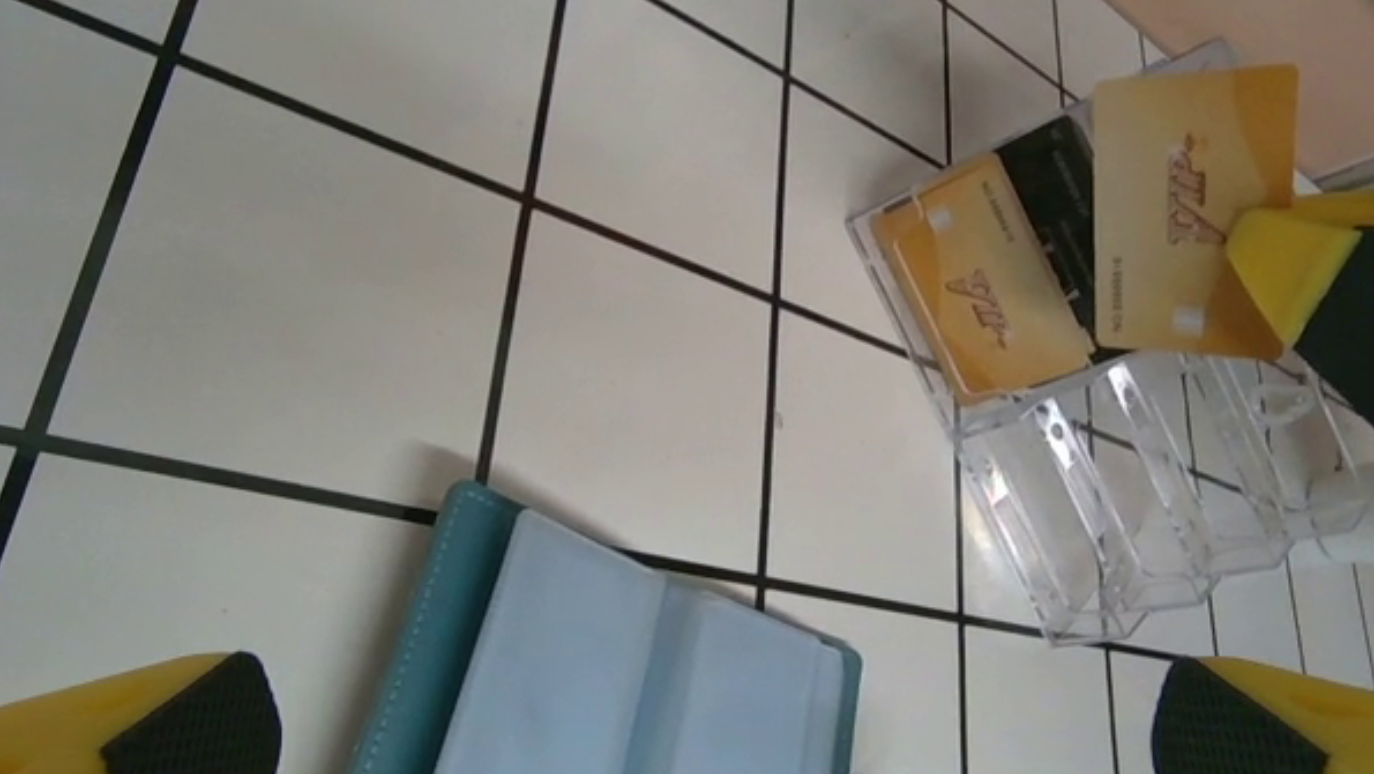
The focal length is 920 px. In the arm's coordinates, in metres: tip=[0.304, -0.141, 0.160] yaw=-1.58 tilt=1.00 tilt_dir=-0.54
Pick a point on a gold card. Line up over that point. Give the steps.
Gold card: at (1197, 146)
Where the gripper would land: (300, 695)
Gap right in the picture ≈ 0.186 m
Gap up in the picture ≈ 0.149 m
Picture right, in the arm's axes = (cos(yaw), sin(yaw)) = (cos(-1.58), sin(-1.58)) = (-0.009, -1.000)
Picture up, in the arm's axes = (-sin(yaw), cos(yaw)) = (1.000, -0.009)
Move = gap right × picture right + gap up × picture up = 0.186 × (-0.009, -1.000) + 0.149 × (1.000, -0.009) = (0.147, -0.187) m
Goal = tip + move = (0.304, -0.141) + (0.147, -0.187) = (0.451, -0.328) m
Length of the move = √(0.147² + (-0.187)²) = 0.238 m
Lined up before moving (within 0.02 m)? 0.238 ≥ 0.02, so no
